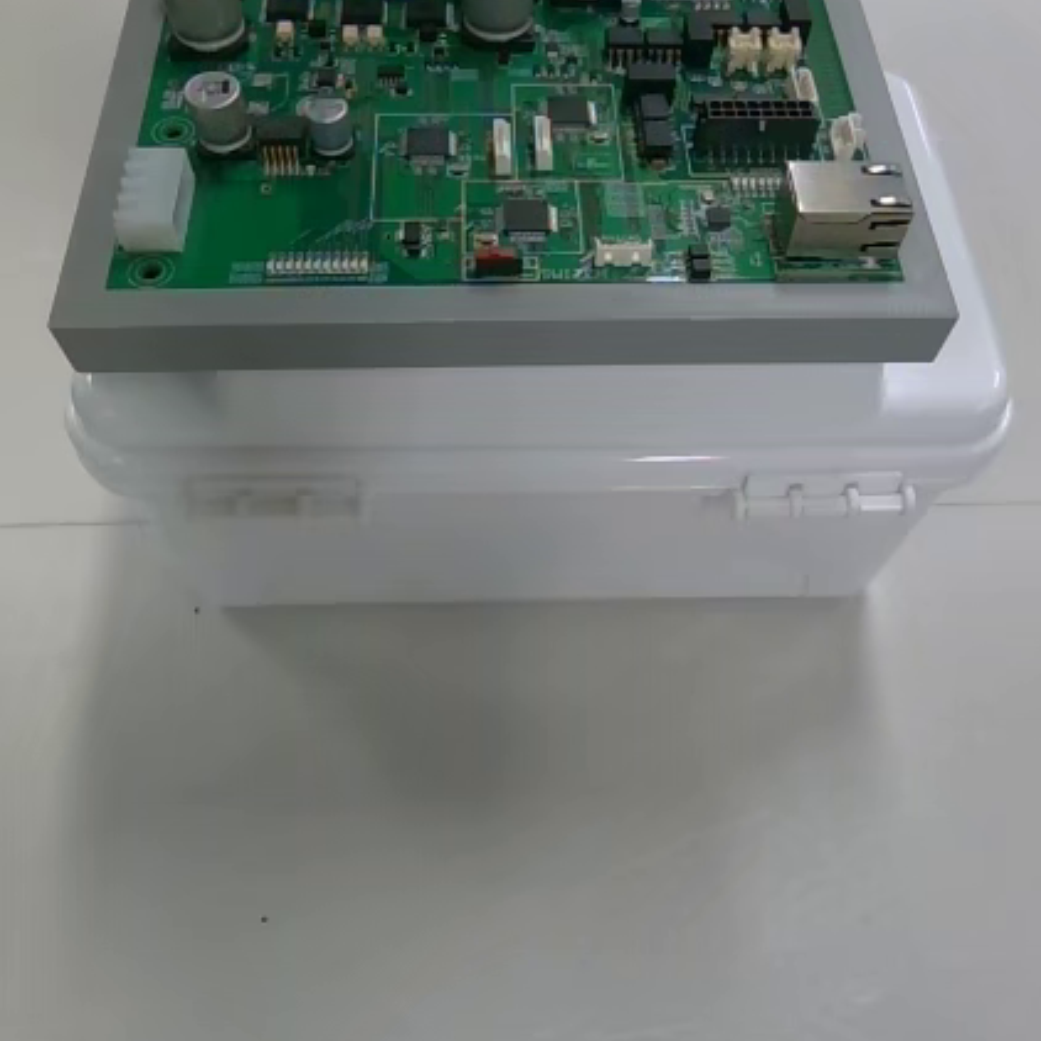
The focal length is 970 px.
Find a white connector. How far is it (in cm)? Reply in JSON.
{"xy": [154, 201], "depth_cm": 19.7}
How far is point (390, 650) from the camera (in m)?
0.339
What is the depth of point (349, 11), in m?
0.243
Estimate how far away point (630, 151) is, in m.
0.227
